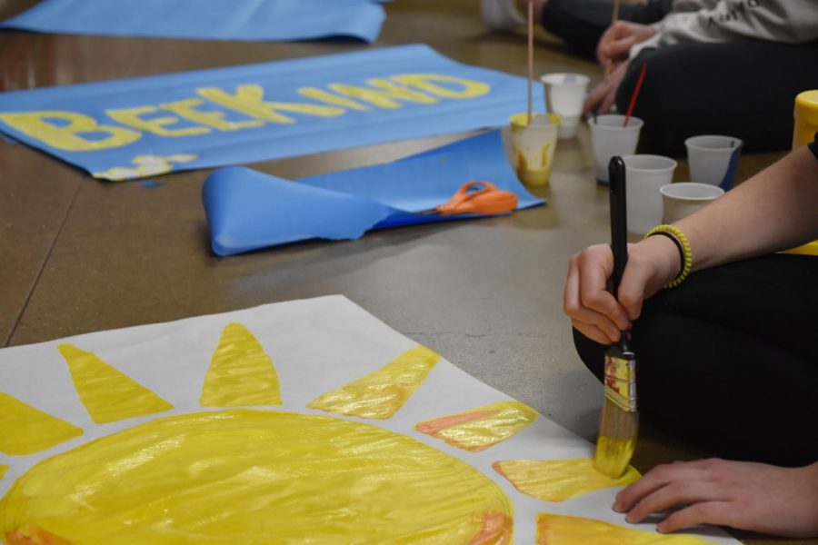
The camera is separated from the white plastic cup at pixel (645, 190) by 1.96 m.
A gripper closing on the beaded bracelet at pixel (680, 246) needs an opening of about 0.05 m.
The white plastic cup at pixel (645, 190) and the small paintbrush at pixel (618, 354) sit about 0.63 m from each other.
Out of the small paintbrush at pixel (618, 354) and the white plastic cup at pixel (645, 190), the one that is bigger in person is the small paintbrush.
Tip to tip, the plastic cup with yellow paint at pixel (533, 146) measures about 0.10 m.
